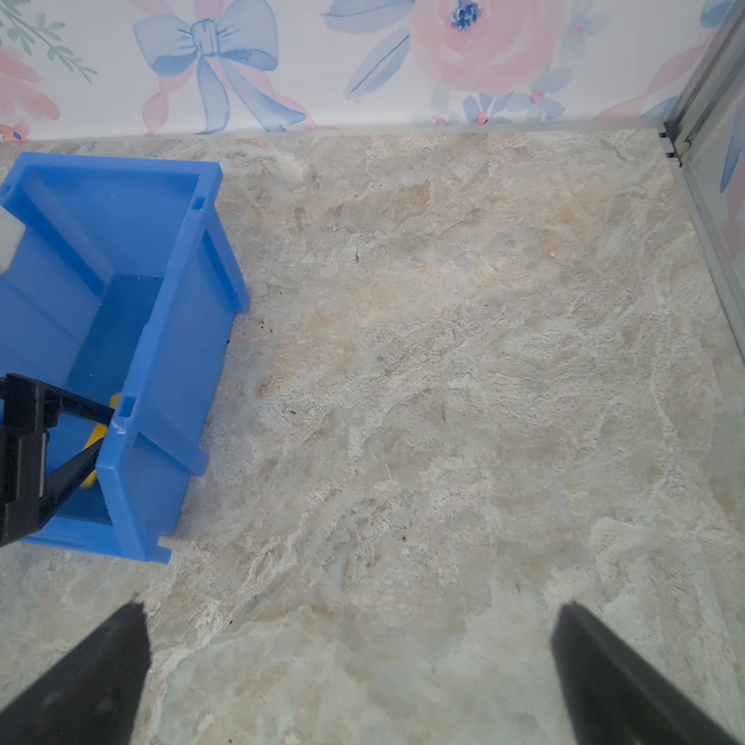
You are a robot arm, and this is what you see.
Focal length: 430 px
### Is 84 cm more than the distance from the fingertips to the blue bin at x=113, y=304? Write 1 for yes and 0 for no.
1

